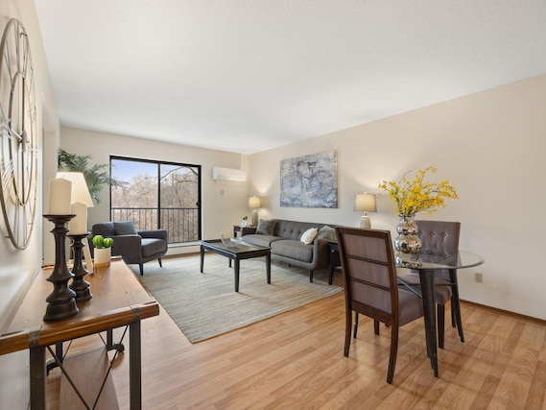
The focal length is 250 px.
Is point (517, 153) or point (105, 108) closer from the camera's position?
point (517, 153)

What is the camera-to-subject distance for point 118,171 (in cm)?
495

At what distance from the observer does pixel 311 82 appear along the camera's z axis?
2.63 meters

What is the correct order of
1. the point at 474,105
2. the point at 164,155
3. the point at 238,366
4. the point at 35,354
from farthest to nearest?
the point at 164,155, the point at 474,105, the point at 238,366, the point at 35,354

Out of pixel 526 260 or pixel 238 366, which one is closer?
pixel 238 366

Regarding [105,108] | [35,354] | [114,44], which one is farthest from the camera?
[105,108]

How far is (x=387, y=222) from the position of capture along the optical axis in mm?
3555

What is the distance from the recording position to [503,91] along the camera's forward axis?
255cm

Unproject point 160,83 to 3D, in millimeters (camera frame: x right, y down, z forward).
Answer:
(-1176, -1285, 2741)

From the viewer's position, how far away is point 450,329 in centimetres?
223

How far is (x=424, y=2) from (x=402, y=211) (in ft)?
4.56

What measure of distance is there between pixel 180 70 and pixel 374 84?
6.41ft

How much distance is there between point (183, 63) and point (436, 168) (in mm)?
3005

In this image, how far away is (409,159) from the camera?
130 inches

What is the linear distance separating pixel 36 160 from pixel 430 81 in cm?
336

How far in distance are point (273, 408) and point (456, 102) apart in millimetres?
3488

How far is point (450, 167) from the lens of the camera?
9.59 ft

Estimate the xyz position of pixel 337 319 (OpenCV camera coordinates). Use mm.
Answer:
(631, 1110, 2446)

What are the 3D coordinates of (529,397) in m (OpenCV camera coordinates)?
(1.51, 1.14, 1.43)

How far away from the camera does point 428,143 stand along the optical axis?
10.2 feet

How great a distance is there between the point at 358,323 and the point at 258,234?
3.04m

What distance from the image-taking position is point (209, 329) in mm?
2262

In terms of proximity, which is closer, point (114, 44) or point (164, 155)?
point (114, 44)
